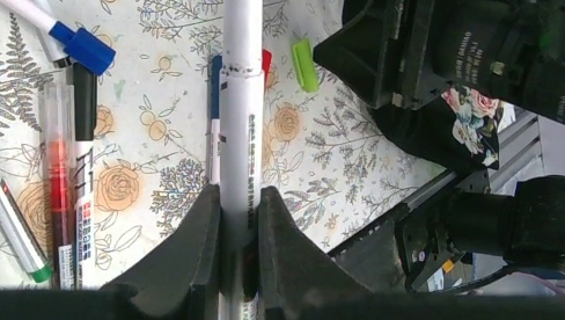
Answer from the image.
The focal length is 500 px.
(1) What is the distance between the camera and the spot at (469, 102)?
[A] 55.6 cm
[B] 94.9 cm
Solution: A
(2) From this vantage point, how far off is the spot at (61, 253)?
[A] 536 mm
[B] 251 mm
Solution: B
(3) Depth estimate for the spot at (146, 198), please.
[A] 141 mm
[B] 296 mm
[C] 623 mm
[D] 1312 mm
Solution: B
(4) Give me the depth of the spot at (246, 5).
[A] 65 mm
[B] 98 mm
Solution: B
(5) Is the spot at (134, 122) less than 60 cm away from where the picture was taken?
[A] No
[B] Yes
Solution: B
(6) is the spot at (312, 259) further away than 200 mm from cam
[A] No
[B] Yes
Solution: A
